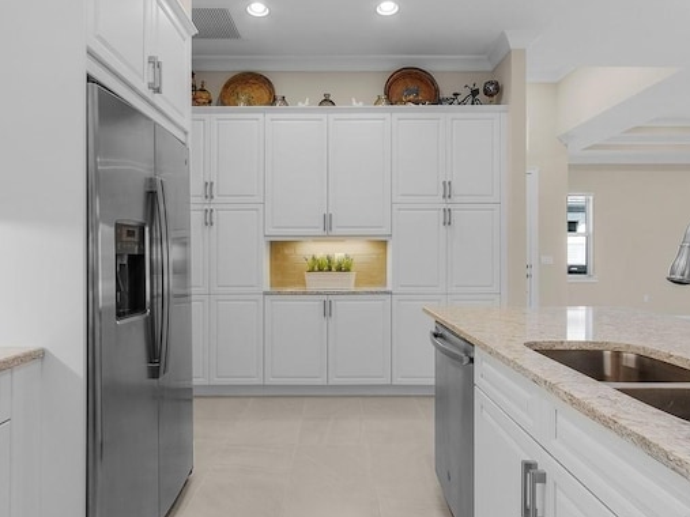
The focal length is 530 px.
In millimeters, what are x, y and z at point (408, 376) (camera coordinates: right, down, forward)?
(550, 1006, 4470)

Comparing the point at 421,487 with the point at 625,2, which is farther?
the point at 625,2

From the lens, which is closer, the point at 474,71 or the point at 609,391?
the point at 609,391

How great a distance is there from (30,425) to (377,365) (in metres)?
3.13

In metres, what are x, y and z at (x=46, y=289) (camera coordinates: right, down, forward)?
(-0.92, 0.10, 1.68)

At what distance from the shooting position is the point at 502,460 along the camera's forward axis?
1.57 m

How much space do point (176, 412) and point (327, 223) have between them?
2.34 m

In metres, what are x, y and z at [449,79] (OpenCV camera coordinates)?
(0.97, -1.66, 4.86)

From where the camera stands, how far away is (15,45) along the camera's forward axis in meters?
1.70

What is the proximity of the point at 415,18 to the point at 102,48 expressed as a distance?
9.25ft

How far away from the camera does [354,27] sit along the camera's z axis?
4193 millimetres

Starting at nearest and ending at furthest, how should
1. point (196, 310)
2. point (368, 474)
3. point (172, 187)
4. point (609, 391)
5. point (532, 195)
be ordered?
point (609, 391)
point (172, 187)
point (368, 474)
point (196, 310)
point (532, 195)

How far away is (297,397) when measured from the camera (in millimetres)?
4521

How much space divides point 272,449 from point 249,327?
1382mm

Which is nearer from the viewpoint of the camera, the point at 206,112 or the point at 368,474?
the point at 368,474

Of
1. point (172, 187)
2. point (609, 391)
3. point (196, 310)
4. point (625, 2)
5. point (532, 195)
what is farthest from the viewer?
point (532, 195)

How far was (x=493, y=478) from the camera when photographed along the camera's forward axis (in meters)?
1.66

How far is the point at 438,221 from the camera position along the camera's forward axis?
4463 mm

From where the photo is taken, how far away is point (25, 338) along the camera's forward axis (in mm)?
1703

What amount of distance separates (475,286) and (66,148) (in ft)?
11.3

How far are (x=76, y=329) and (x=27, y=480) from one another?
1.51ft

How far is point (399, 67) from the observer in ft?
15.9

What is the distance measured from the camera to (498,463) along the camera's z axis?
1.60m
